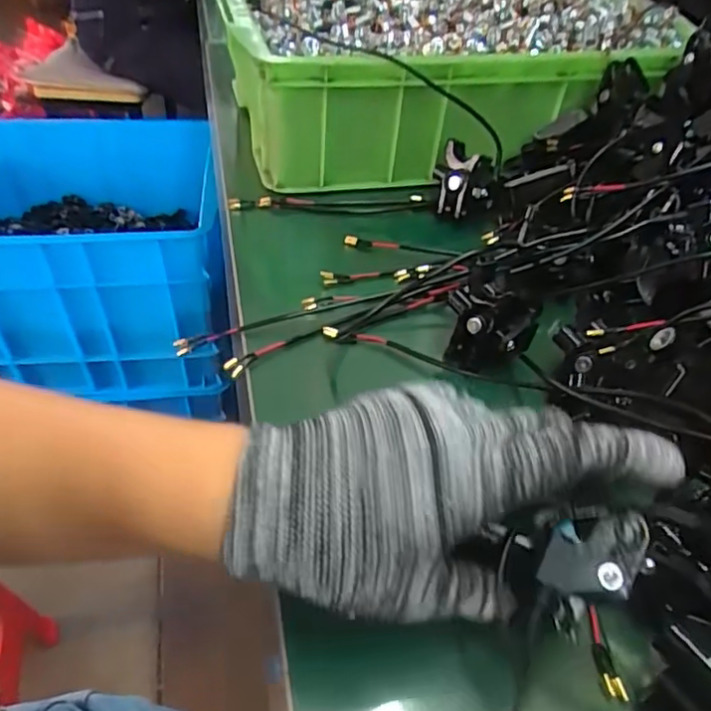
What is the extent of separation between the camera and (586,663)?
271mm

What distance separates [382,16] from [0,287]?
1.929 ft

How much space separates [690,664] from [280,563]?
0.530 feet

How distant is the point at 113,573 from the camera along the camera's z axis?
1.009m

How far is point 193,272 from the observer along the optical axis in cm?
84.8

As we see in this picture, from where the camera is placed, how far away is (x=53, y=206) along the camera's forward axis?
3.579 ft

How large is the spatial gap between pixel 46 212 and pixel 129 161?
172mm

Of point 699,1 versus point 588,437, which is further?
point 699,1

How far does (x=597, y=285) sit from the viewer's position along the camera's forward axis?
0.445 metres

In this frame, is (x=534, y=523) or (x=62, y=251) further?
(x=62, y=251)

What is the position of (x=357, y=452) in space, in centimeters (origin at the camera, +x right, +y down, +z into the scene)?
(0.1, 3.7, 23.0)

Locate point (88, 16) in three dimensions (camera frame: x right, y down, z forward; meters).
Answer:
(-0.552, -0.694, 1.318)

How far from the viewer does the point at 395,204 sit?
55.4cm

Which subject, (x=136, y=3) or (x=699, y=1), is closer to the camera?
(x=699, y=1)

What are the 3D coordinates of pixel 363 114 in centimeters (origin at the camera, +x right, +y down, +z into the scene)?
(0.6, -19.4, 51.9)

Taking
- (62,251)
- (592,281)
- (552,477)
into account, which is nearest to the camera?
(552,477)

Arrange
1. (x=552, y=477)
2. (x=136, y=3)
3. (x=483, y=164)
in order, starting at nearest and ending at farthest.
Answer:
(x=552, y=477)
(x=483, y=164)
(x=136, y=3)

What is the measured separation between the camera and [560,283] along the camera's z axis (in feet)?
1.471

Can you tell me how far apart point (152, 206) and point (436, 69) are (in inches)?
30.10

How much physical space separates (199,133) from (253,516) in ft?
3.063

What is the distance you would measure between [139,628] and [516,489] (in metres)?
0.935

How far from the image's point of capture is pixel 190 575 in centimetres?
98.9

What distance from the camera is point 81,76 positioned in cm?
134.6
